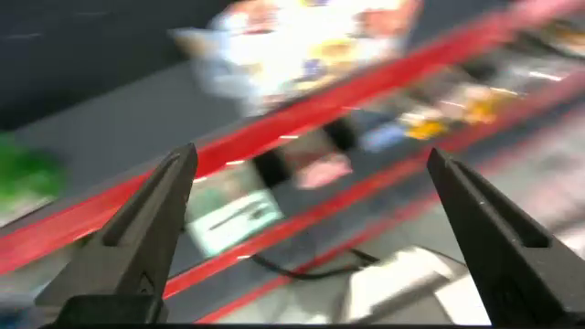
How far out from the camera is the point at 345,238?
1.053 m

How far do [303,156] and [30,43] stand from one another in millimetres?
533

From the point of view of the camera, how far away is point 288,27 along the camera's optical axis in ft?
0.851

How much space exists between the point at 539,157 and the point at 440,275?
732 mm

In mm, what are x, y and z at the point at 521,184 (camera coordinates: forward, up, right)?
(1209, -62, 951)

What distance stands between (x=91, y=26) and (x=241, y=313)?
944mm

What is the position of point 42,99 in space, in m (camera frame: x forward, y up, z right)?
(0.398, 0.093, -0.330)

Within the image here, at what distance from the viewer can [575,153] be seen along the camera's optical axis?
1.248 metres

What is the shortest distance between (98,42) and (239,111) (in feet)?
0.865

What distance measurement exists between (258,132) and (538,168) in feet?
4.616

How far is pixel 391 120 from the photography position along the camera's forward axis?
765 millimetres

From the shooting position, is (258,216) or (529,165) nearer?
(258,216)

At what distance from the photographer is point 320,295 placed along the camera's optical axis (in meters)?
1.069

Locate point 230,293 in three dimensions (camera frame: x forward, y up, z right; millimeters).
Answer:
(977, -410, -193)

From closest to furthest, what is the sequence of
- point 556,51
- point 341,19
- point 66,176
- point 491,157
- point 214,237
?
point 341,19
point 66,176
point 214,237
point 556,51
point 491,157

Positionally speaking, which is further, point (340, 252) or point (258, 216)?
point (340, 252)

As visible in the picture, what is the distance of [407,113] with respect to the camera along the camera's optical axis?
0.773 m

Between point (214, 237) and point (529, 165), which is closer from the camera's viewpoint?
point (214, 237)

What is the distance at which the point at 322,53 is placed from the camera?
0.289m

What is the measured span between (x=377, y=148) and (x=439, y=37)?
0.396 m

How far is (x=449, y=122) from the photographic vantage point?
0.789m

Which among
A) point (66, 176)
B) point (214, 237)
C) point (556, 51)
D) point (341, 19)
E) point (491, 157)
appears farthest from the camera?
point (491, 157)

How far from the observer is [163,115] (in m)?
0.366
